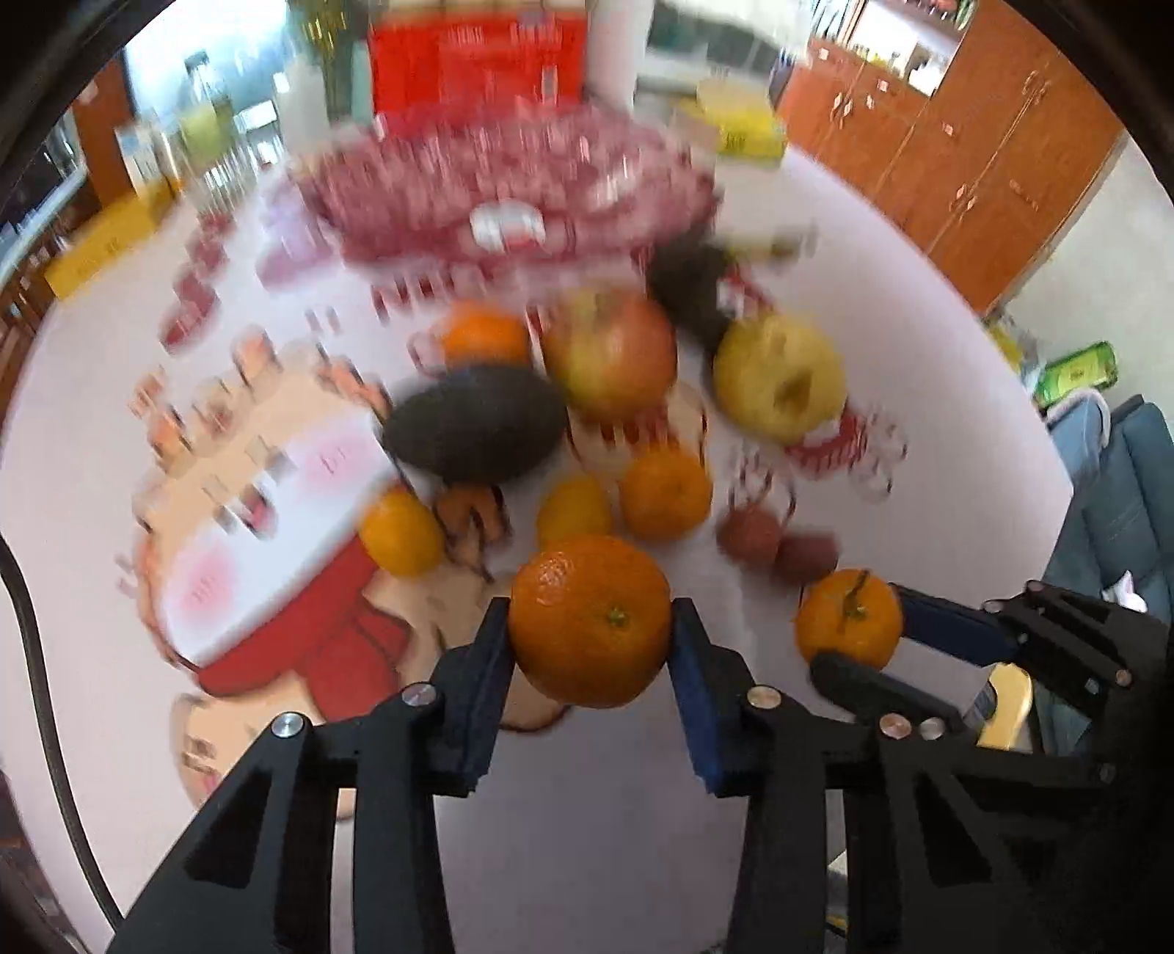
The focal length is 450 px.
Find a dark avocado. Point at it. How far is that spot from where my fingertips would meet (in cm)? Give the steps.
Where the fingertips would meet: pixel (583, 615), depth ≈ 13.1 cm
Dark avocado: pixel (486, 422), depth ≈ 16.4 cm
Forward = object depth - fingertip depth = 16.4 - 13.1 = 3.3 cm
Right of the fingertips ≈ -3.6 cm
Down from the fingertips ≈ -6.3 cm
Distance = sqrt(forward^2 + right^2 + down^2) = sqrt(3.3^2 + (-3.6)^2 + (-6.3)^2) = 8.0 cm
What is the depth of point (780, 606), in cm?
20.0
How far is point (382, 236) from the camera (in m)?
0.24
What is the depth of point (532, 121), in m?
0.29
